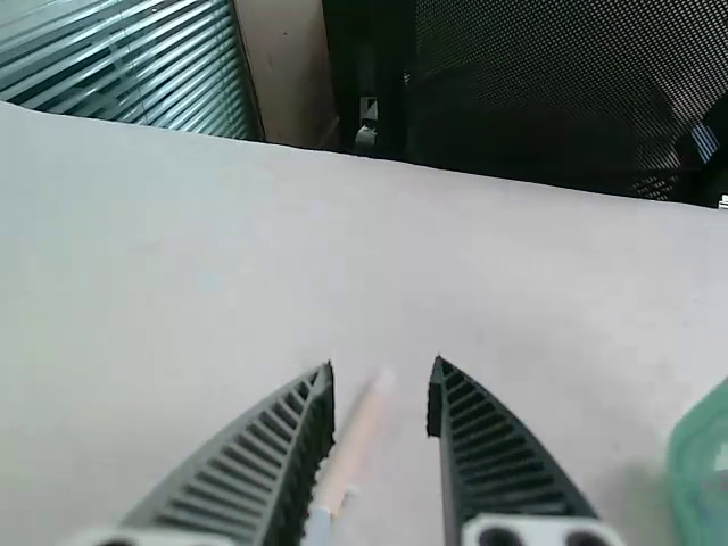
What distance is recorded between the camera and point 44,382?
0.27m

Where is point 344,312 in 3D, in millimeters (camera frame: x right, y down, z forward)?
(-13, 21, 297)

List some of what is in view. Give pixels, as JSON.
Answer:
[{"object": "white table", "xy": [172, 250]}]

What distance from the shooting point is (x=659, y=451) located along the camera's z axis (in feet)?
0.76

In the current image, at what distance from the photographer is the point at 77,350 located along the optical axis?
11.15 inches

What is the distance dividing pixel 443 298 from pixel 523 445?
204mm

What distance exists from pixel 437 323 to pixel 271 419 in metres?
0.20

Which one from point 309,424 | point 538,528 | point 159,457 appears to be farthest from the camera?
point 159,457

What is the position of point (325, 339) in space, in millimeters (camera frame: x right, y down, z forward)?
(-22, 36, 284)

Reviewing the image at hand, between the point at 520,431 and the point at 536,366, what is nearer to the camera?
the point at 520,431

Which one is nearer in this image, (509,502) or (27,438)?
(509,502)

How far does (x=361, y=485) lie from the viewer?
224 millimetres

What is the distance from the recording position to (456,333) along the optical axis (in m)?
0.28

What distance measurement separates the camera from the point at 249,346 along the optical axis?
0.28m

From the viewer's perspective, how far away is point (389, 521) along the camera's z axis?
0.21 m

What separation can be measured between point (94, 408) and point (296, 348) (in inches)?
4.06

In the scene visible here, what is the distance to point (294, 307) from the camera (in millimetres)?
301
